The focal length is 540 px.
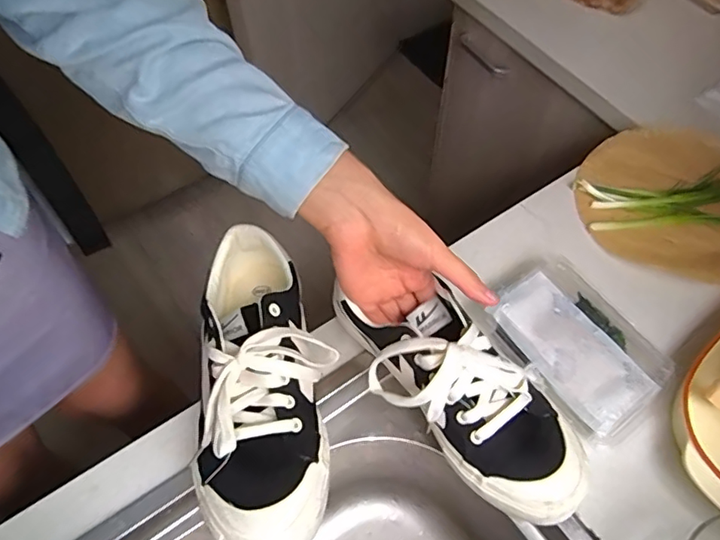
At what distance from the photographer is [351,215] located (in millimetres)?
394

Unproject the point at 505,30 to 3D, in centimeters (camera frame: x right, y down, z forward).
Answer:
(22.2, -35.5, 82.1)

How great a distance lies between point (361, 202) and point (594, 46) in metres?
0.593

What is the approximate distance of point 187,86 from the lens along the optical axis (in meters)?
0.377

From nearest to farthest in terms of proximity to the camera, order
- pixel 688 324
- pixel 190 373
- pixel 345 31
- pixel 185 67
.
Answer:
pixel 185 67, pixel 688 324, pixel 190 373, pixel 345 31

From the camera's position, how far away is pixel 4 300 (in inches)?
21.33

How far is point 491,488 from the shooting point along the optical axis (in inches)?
15.52

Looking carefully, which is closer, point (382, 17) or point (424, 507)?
point (424, 507)

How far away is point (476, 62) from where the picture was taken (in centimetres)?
91.6

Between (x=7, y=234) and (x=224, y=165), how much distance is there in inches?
9.61

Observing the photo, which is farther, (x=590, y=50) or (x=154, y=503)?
(x=590, y=50)

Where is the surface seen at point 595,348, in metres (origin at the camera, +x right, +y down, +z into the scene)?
(0.223, 0.074, 0.487)

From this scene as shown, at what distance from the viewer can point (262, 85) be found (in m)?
0.393

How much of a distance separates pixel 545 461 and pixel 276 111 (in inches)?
12.69

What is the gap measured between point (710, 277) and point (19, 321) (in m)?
0.701

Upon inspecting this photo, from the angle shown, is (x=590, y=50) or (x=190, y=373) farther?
(x=190, y=373)

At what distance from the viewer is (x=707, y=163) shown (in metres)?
0.629

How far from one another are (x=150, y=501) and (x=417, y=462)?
0.756 feet

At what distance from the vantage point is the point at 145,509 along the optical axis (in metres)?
0.427

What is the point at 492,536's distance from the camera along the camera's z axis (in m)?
0.502

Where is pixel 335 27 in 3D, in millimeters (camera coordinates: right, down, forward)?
(-78, -890, 2098)

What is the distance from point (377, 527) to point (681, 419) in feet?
1.091

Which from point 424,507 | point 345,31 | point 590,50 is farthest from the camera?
point 345,31
